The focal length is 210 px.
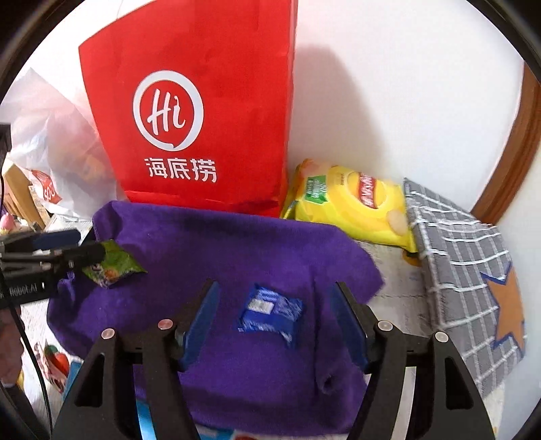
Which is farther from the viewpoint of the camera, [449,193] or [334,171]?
[449,193]

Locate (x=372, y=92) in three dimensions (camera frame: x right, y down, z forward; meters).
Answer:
(0.134, -0.189, 0.217)

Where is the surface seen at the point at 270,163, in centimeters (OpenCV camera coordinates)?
(-0.4, -5.9, 17.9)

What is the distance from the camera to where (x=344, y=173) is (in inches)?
10.43

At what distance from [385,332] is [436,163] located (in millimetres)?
356

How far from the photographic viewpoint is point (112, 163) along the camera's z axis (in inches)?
7.83

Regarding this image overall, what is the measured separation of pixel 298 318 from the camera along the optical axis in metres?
0.179

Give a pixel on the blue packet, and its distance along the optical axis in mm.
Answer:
[271, 311], 176 mm

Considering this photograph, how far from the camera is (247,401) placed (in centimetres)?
13.3

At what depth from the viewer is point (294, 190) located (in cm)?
25.2

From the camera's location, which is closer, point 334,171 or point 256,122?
point 256,122

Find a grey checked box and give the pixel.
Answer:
(467,271)

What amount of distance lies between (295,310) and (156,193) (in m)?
0.213

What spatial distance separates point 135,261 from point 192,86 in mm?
195

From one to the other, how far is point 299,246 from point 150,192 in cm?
19.9

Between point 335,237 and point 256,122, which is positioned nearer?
point 256,122

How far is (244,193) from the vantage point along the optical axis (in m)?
0.209

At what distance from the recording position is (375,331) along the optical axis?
0.221 ft

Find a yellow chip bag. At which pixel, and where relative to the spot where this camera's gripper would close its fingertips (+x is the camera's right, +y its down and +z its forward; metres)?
[352,206], offset (0.093, -0.065, 0.111)

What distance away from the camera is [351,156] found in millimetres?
295
